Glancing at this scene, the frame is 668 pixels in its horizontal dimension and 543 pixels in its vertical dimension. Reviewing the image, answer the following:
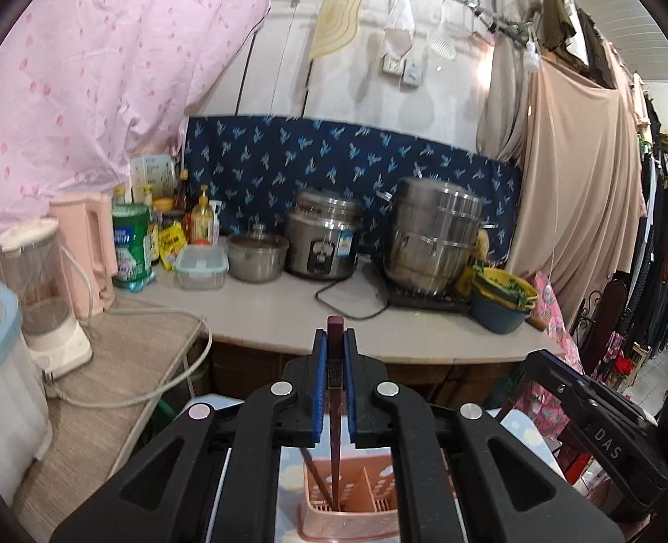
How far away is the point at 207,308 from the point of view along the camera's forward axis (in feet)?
1.937

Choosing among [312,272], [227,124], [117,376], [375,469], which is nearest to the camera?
[375,469]

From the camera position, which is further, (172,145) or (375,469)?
(172,145)

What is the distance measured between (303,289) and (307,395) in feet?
2.332

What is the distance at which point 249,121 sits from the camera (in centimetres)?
88.6

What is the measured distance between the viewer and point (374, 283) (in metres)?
0.912

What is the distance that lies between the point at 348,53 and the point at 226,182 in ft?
2.553

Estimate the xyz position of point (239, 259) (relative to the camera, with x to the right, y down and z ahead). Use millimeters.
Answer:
(-267, -33, 730)

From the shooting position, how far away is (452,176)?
3.251ft

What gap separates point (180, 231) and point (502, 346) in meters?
1.043

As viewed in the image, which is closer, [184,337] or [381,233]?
[184,337]

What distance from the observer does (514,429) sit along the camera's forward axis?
38.1cm

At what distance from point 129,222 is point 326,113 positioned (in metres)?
0.862

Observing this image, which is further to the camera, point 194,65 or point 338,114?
point 338,114

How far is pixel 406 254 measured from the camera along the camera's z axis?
0.748m

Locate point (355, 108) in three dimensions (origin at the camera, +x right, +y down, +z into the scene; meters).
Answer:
(0.089, -0.686, 0.984)

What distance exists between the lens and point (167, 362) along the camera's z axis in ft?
1.201

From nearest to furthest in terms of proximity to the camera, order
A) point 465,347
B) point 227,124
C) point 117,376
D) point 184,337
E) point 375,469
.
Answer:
1. point 375,469
2. point 117,376
3. point 184,337
4. point 465,347
5. point 227,124

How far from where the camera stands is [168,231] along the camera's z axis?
2.414ft

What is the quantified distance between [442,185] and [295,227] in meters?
0.442

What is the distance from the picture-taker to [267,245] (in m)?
0.750

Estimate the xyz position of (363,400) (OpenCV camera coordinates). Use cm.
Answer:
(0.9, 3.9, 7.4)

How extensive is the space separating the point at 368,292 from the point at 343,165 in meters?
0.491
